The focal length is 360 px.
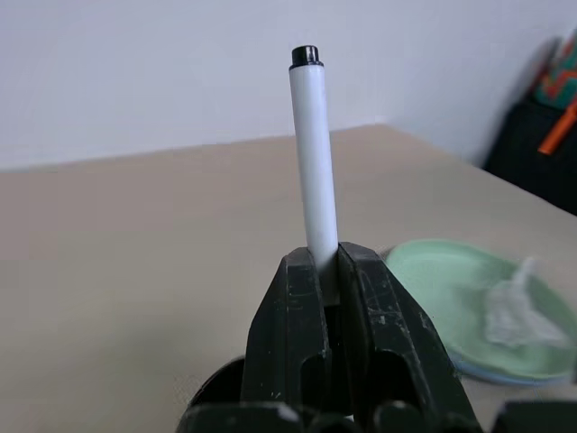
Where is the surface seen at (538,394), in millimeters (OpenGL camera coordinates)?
(219, -155, -310)

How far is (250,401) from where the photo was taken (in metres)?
0.061

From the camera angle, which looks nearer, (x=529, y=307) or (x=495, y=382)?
(x=495, y=382)

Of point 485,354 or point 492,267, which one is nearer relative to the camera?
point 485,354

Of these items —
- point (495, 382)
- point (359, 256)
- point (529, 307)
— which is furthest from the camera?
point (529, 307)

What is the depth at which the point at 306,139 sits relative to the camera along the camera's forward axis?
3.73 inches

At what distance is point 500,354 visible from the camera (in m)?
0.337

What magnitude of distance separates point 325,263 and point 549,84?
51.58 inches

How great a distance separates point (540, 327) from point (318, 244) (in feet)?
1.225

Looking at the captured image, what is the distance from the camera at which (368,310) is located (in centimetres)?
6.7

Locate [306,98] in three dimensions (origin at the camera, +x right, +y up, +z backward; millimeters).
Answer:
(4, 31, -93)

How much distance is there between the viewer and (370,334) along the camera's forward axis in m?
0.063

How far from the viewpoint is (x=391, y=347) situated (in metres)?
0.061

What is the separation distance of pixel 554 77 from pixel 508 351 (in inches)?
42.12

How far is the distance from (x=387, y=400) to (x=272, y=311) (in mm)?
26

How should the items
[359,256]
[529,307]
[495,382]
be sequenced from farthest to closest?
1. [529,307]
2. [495,382]
3. [359,256]

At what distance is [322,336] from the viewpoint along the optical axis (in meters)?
0.062

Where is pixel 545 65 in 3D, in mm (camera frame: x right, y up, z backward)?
(773, 462, -1062)

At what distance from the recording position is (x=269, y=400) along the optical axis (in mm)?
60

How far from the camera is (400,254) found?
0.432 m

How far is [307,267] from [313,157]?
0.031m
